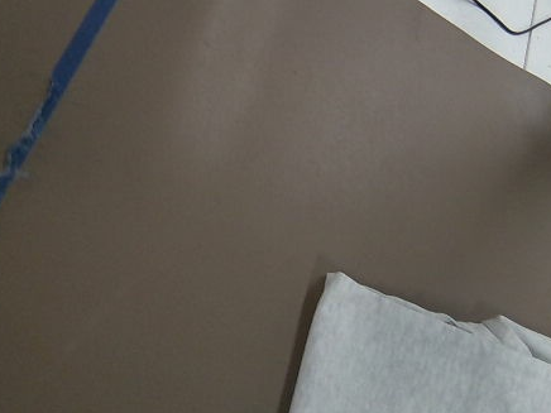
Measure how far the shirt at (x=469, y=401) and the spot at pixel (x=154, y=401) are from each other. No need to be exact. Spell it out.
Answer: Twenty-one centimetres.
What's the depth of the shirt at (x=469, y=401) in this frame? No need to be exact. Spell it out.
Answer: Thirty-nine centimetres.
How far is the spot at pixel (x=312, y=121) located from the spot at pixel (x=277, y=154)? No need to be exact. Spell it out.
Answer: Four centimetres.
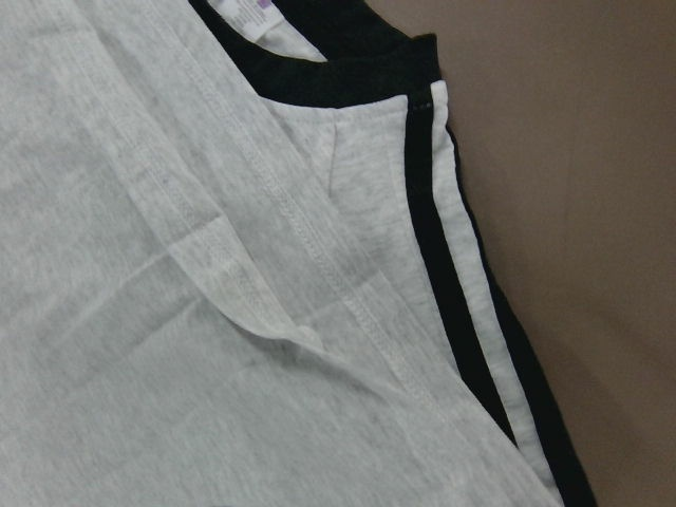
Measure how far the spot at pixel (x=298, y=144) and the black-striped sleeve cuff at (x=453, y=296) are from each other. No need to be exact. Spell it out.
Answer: Ten centimetres.
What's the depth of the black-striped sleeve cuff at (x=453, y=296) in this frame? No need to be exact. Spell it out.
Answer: Twenty centimetres.
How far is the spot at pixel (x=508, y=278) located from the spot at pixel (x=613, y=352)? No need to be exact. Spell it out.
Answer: Five centimetres.
